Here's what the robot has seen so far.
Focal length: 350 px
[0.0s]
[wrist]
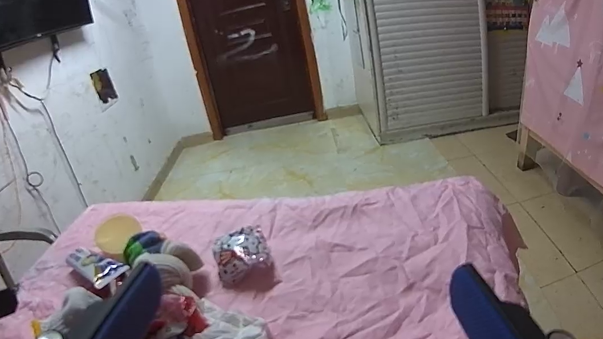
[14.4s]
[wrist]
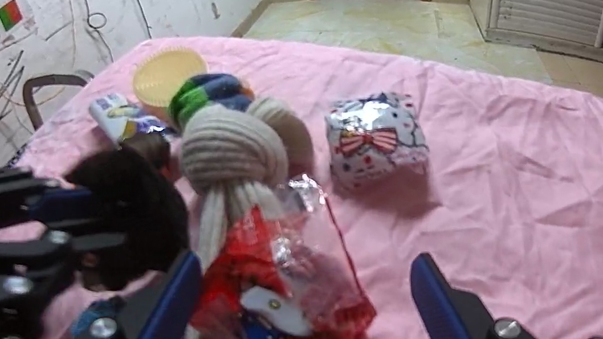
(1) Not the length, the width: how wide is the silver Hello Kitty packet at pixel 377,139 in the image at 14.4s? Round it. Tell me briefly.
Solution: Just about 5 centimeters.
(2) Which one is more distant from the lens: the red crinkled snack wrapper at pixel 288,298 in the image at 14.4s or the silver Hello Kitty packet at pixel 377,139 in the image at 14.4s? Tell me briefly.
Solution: Probably the silver Hello Kitty packet.
